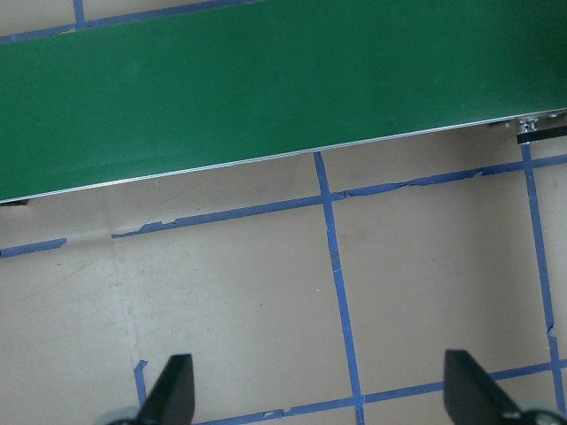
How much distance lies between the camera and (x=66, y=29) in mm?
466

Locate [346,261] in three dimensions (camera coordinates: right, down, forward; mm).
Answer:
(70, 58, 480)

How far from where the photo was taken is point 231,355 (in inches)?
18.93

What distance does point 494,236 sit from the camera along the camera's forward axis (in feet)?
1.582

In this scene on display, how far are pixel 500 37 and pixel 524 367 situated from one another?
0.376 meters

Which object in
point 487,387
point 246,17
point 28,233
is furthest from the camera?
point 28,233

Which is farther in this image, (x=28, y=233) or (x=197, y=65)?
(x=28, y=233)

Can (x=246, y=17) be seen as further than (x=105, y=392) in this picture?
No

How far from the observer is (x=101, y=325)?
1.564 ft

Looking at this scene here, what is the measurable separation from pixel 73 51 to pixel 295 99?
22.3 cm

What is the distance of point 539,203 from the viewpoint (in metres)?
0.482

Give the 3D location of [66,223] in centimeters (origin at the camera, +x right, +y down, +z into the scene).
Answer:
(-25.5, 1.3, 47.2)

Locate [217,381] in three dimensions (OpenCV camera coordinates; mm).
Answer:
(-82, 199, 482)

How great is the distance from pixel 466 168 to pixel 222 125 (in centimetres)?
28.5

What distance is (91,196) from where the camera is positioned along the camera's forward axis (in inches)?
18.55

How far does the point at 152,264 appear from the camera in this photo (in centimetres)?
47.5

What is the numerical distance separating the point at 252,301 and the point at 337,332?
10.7cm

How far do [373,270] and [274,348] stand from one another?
0.486ft

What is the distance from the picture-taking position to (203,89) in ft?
1.321

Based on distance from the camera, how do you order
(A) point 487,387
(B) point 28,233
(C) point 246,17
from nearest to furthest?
(A) point 487,387 < (C) point 246,17 < (B) point 28,233

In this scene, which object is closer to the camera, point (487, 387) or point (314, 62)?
point (487, 387)

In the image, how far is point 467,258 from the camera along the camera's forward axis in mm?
482

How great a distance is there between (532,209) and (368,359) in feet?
0.859
